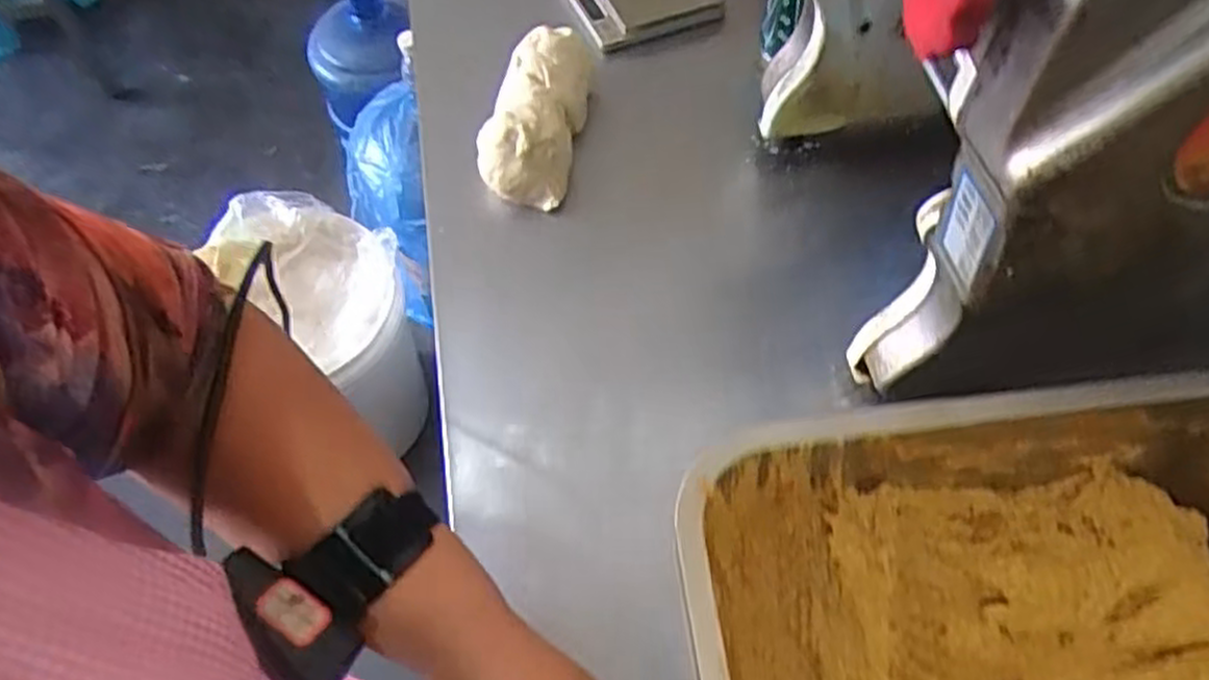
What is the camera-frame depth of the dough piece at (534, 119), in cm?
67.0
